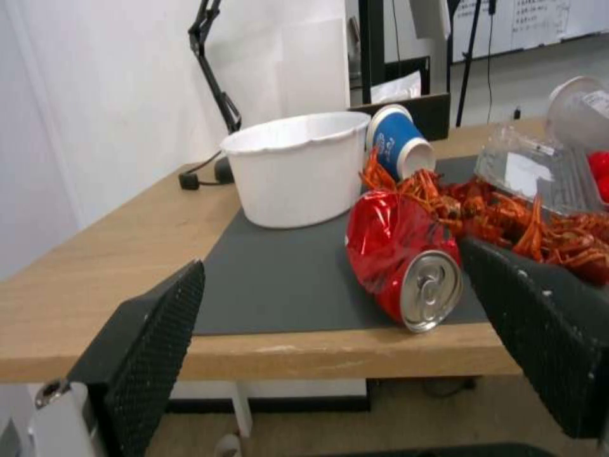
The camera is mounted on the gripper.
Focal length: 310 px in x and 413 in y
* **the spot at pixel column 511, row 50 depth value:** 224.6 cm
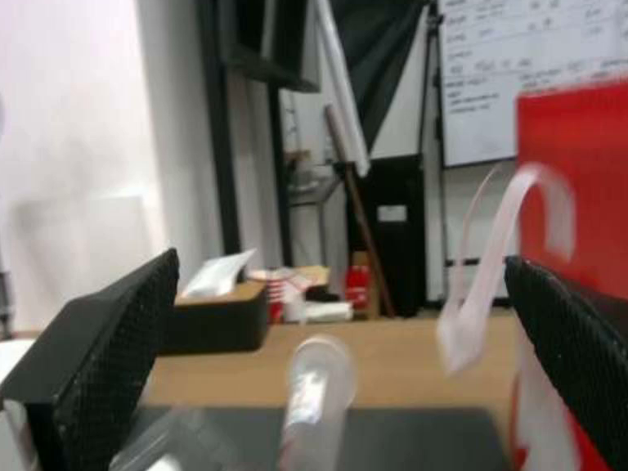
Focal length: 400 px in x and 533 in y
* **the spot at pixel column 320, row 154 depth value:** 268.7 cm
